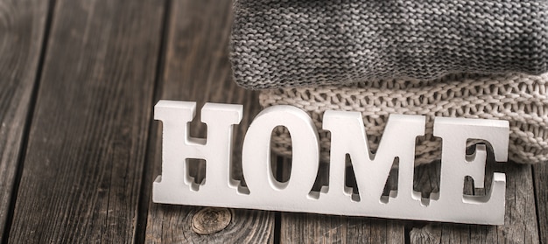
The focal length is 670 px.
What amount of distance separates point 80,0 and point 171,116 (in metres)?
0.39

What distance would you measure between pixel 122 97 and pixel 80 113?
2.2 inches

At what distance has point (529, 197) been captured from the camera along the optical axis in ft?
2.42

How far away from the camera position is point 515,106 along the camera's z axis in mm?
689

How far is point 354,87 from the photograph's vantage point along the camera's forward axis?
0.71 meters

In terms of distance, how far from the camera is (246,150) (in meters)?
0.70

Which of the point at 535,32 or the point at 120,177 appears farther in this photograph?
the point at 120,177

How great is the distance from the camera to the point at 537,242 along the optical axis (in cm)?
70

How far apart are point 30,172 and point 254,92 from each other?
0.96 feet

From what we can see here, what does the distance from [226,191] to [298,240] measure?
0.09 metres

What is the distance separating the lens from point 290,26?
2.16ft

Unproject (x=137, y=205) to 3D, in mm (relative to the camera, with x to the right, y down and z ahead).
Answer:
(-152, 94, 749)

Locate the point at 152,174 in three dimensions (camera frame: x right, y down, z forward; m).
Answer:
(-0.14, 0.06, 0.79)

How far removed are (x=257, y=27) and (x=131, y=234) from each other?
26 centimetres

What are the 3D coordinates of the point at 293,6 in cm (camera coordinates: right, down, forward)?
(2, -11, 66)

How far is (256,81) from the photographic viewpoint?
0.68m

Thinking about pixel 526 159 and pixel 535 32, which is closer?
pixel 535 32

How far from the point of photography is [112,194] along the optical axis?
76 centimetres

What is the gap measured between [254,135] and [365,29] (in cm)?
16

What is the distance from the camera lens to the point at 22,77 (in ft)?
2.95
